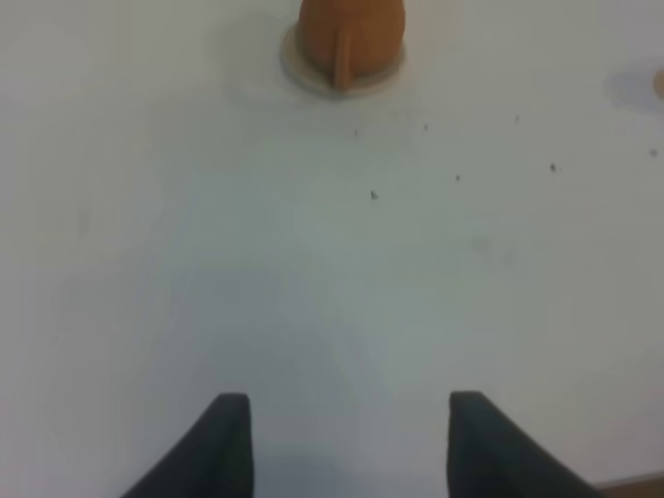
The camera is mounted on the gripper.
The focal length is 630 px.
Please report the distance between the lens and the spot at pixel 441,31.
Answer:
40.0 centimeters.
How far are the spot at pixel 617,143 and the spot at pixel 224,454 from each other?
Answer:
31.4 centimeters.
What distance is there between the spot at pixel 635,58 and the spot at pixel 441,31?
Answer:
11.8 centimeters.
